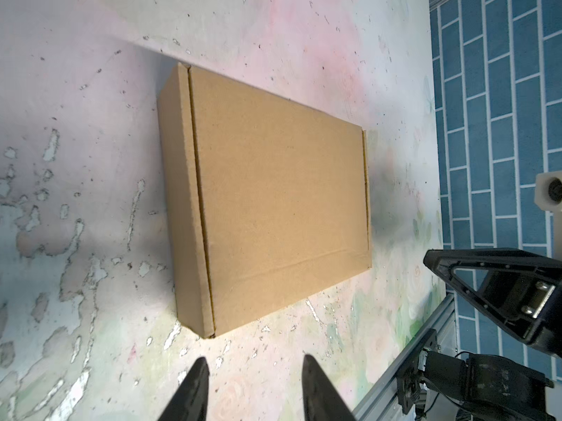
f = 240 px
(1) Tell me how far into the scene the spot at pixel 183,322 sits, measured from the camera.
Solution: About 0.141 m.
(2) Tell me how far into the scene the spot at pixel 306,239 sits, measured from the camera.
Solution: About 0.190 m.
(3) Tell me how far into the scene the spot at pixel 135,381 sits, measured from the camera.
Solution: About 0.128 m.
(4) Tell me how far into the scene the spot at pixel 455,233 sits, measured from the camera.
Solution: About 0.707 m.
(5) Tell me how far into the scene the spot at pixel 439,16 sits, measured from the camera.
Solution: About 0.726 m.
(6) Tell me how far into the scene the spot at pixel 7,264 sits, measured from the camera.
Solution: About 0.095 m.
